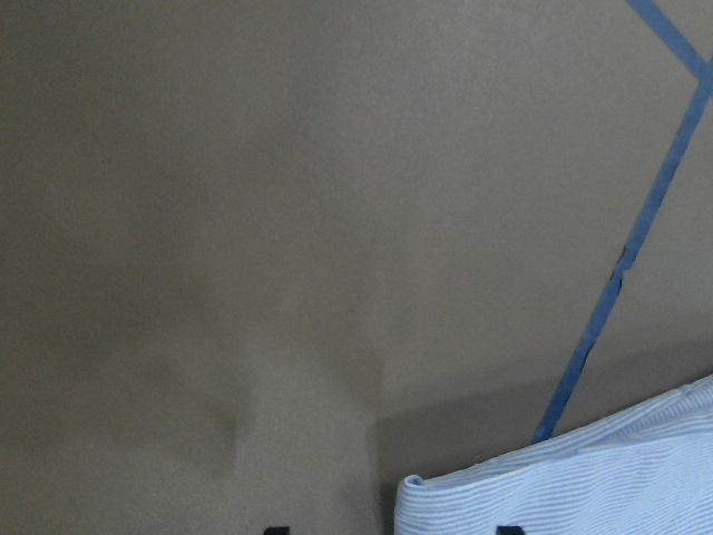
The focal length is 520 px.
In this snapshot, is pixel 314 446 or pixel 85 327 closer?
pixel 85 327

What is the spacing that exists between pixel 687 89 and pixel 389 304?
0.178 metres

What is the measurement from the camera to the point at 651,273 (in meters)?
0.250

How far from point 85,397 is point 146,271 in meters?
0.044

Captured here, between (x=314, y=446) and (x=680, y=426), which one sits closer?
(x=314, y=446)

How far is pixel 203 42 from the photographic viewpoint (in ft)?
0.515

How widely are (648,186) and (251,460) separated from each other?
210mm

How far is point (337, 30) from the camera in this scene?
17.2 centimetres

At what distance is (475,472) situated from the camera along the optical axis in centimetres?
21.5

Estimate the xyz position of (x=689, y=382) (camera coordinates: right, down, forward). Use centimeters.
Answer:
(17.8, 6.0, 27.7)

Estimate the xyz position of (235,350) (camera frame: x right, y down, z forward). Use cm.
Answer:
(-4.2, 2.7, 17.7)

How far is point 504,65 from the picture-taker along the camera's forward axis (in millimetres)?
198

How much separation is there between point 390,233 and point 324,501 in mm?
106

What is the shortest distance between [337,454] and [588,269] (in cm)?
13.6

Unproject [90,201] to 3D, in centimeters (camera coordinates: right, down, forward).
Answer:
(-7.9, -2.1, 15.5)

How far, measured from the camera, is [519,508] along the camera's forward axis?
8.75 inches

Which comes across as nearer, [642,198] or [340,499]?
[340,499]

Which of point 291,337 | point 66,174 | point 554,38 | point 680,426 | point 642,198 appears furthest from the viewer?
point 680,426

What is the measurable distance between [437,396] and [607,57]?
0.159 m

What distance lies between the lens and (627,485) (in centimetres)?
24.9

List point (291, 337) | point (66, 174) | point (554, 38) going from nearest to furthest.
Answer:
point (66, 174) < point (291, 337) < point (554, 38)

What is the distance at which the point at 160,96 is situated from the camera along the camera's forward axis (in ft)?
0.511

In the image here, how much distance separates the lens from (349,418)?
0.655 feet
